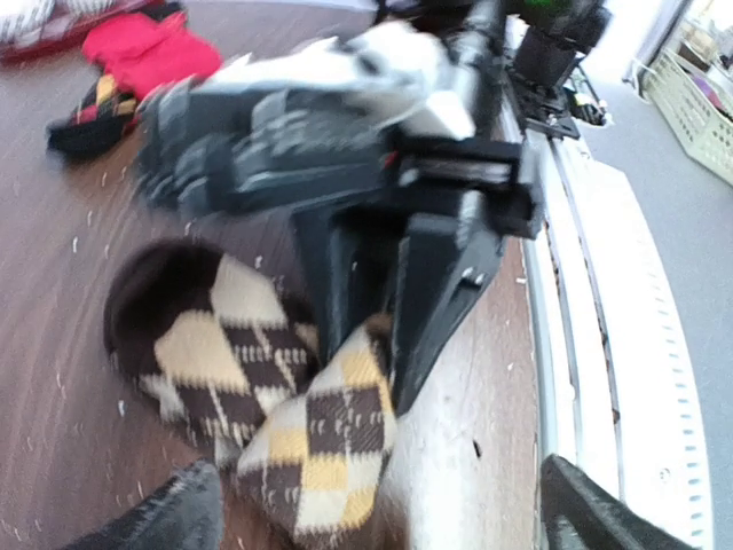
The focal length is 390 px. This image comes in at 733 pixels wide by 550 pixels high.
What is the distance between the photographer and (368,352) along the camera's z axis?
0.138m

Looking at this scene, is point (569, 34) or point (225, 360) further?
point (569, 34)

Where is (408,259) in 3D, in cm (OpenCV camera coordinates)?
(1.0, -0.8, 12.0)

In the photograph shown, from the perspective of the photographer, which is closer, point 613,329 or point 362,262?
point 362,262

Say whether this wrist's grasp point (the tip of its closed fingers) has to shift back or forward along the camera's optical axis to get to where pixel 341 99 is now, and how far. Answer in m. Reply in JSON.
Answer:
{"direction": "back", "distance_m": 0.023}

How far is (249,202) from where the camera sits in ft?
0.202

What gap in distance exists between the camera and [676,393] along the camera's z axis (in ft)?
0.634

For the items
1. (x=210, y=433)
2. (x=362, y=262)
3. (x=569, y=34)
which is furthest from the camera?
(x=569, y=34)

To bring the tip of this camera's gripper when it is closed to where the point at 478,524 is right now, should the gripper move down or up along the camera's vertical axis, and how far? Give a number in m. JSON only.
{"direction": "down", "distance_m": 0.054}

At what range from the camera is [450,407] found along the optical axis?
6.84 inches

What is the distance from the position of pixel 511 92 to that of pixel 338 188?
0.346 m

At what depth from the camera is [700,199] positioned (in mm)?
337

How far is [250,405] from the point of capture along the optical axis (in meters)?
0.139

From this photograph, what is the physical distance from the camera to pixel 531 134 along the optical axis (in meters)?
0.319

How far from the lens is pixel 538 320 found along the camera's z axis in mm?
209

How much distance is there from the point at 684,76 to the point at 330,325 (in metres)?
0.639

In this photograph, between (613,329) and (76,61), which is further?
(76,61)

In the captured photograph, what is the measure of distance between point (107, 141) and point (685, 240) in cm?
49.2

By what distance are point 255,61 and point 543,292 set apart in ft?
1.057

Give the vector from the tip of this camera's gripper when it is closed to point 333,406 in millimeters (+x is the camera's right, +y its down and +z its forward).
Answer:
(-15, -12, 31)

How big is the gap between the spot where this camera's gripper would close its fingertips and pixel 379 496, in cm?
6.5

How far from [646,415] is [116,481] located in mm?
280

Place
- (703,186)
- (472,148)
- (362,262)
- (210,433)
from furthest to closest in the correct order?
(703,186) > (362,262) > (210,433) > (472,148)

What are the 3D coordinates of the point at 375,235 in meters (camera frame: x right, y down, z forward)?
(-0.001, -0.021, 0.162)

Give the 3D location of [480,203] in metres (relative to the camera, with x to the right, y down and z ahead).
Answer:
(0.032, -0.025, 0.114)

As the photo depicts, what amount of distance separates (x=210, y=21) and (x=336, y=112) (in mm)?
459

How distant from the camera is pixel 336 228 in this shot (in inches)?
5.45
